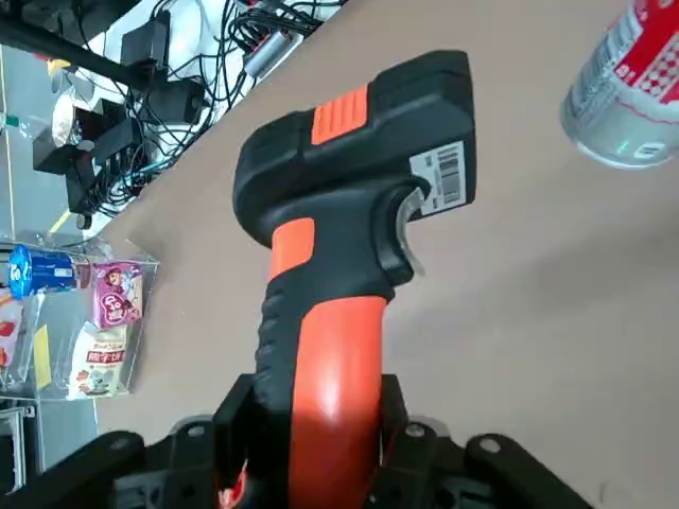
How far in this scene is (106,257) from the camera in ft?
2.80

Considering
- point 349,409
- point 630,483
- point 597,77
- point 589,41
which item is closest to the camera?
point 349,409

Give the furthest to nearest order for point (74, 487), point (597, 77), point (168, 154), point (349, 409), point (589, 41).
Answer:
point (168, 154) → point (589, 41) → point (597, 77) → point (349, 409) → point (74, 487)

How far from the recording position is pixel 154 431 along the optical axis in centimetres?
85.2

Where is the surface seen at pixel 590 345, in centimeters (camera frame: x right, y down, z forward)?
(24.1, 8.2, 39.6)

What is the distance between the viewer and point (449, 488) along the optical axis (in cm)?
9.6

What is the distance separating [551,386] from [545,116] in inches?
11.08

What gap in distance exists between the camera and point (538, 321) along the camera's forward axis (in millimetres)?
424

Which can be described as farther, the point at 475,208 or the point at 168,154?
the point at 168,154

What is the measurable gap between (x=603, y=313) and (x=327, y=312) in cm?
36.8

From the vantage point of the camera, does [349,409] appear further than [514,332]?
No

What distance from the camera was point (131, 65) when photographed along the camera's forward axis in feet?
3.04

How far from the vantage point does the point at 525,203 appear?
0.44 metres

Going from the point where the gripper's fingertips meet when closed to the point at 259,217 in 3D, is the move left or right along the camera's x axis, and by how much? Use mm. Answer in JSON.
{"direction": "left", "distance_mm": 22}

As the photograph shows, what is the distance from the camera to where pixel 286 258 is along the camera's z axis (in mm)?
142

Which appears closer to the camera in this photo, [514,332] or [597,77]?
[597,77]

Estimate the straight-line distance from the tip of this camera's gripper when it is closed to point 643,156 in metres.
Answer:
0.16

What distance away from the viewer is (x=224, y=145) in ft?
2.50

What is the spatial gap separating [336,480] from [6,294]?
3.011 ft

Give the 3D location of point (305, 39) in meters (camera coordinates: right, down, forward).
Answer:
(-0.058, -0.351, 0.651)

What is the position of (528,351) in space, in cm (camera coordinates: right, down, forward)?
(19.6, 9.5, 42.8)

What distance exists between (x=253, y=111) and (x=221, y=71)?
13.6 cm

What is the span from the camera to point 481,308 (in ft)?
1.51

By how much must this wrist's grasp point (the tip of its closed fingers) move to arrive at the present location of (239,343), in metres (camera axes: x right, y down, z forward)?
(-0.167, 0.091, 0.549)

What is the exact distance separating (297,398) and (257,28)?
0.74 meters

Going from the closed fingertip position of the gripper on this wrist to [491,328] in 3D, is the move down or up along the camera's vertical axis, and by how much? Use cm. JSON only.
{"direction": "down", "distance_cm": 2.4}

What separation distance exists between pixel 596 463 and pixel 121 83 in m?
1.09
